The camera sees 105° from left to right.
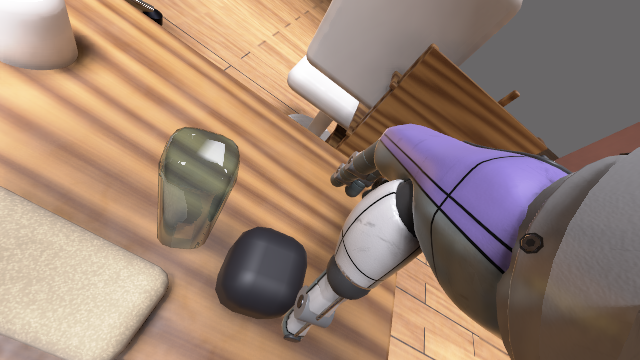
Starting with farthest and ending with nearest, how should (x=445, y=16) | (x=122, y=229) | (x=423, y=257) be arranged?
(x=423, y=257)
(x=445, y=16)
(x=122, y=229)

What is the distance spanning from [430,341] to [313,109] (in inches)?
65.02

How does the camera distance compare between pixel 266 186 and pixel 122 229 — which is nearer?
pixel 122 229

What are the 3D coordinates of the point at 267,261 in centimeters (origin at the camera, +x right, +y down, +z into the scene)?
(-5.4, 8.4, 25.3)

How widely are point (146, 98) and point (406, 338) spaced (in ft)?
4.963

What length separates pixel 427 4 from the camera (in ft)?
2.396

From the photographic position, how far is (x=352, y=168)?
0.175 meters

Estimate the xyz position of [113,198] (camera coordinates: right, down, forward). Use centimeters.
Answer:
(-24.4, 2.2, 29.0)

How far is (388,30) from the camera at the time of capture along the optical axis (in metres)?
0.806

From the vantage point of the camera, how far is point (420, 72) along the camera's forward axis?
76.3cm

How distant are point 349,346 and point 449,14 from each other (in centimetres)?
89.1

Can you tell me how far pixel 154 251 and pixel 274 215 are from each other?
15.9cm

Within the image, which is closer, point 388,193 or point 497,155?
point 497,155

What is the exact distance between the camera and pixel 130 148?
1.071 feet

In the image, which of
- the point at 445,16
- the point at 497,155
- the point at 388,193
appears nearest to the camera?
the point at 497,155

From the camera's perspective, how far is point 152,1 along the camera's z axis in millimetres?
1574

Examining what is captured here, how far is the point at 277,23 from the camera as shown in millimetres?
2215

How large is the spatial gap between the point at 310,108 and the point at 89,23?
1.518 metres

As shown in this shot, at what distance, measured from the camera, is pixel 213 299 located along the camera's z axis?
11.42 inches

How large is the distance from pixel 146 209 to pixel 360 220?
1.013 ft

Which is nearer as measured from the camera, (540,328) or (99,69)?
(540,328)

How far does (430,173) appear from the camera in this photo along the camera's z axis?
0.077m

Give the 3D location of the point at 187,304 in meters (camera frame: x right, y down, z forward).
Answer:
(-0.149, 0.140, 0.276)
